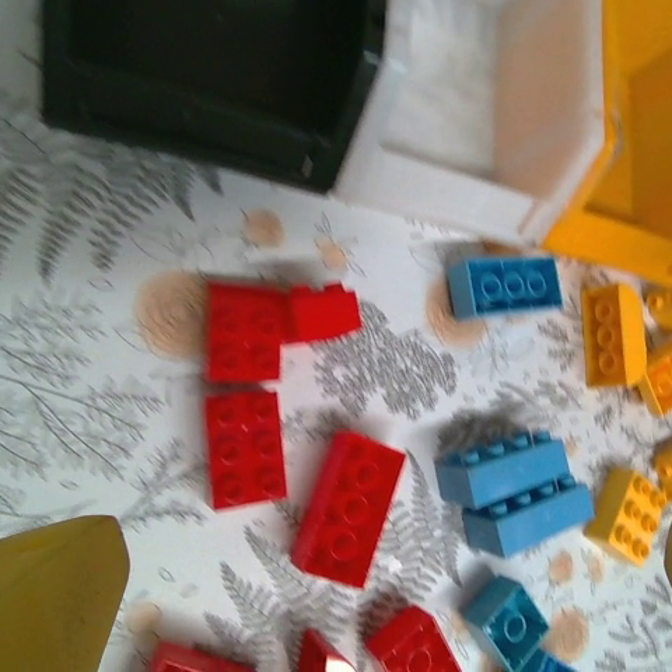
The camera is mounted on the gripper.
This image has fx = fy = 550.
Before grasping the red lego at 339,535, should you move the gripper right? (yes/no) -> no
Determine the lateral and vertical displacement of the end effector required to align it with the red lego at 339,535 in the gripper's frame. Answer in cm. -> 2.3 left, 11.4 down
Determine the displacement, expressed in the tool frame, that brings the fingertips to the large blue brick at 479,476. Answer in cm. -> 4.4 right, 10.6 down, 14.1 forward
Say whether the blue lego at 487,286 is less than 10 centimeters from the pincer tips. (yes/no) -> no
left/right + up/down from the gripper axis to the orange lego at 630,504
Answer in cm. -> 14.3 right, 15.7 down
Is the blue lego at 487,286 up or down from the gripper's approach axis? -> down
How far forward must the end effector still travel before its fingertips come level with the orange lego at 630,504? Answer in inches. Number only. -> 6.9
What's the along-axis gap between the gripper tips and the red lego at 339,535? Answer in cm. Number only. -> 11.0
